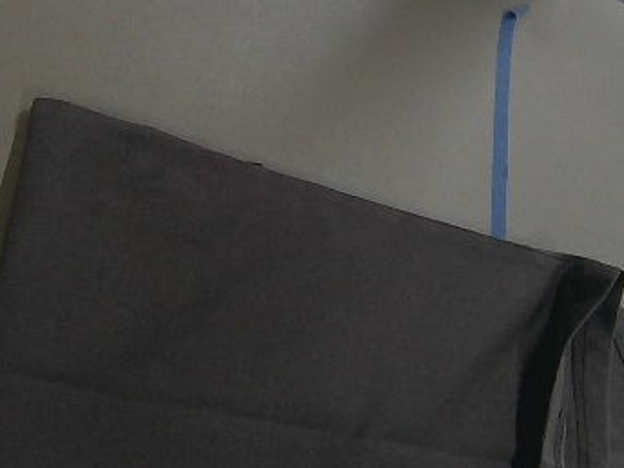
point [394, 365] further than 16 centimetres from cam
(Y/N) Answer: Y
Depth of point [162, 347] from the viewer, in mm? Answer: 326 millimetres
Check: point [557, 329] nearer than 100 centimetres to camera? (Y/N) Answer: Y
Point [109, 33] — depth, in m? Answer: 0.353 metres
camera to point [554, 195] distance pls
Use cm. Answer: 47.2 centimetres
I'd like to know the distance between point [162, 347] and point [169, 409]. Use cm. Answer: 2.3 centimetres
